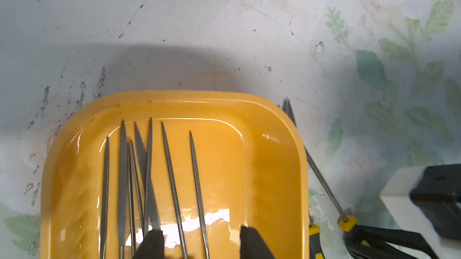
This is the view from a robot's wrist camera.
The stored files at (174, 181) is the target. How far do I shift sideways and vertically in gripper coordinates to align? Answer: Left: 2.3 cm, down: 6.7 cm
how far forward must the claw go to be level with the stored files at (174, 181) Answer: Approximately 9.1 cm
